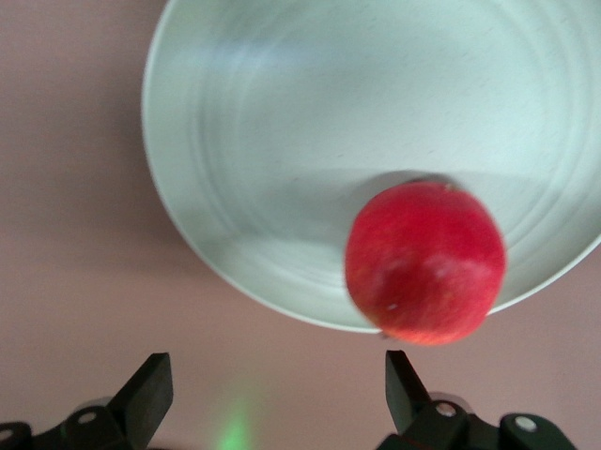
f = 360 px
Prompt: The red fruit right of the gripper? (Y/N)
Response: Y

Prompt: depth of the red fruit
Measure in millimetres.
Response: Around 163 mm.

